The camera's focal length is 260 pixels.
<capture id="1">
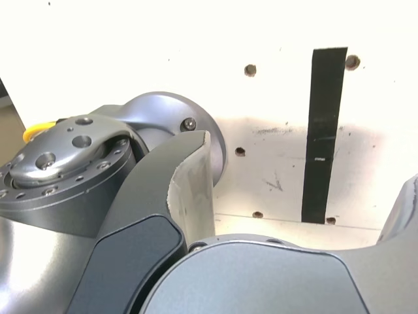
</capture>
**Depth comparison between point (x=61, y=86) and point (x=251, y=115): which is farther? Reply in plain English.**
Probably point (x=61, y=86).

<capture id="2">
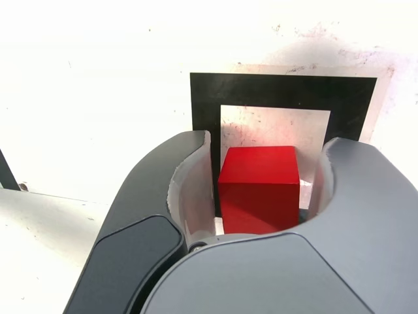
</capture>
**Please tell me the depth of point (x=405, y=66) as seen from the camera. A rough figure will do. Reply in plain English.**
I'd estimate 0.12 m.

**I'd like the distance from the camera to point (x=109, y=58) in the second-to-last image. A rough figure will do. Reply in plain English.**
The camera is 0.20 m from point (x=109, y=58) in the second-to-last image.

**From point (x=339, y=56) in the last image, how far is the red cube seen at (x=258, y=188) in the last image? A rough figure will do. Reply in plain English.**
Roughly 0.08 m.

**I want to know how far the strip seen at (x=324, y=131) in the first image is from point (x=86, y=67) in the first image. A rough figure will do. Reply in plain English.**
Looks like 0.20 m.

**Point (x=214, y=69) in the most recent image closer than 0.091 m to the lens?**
No

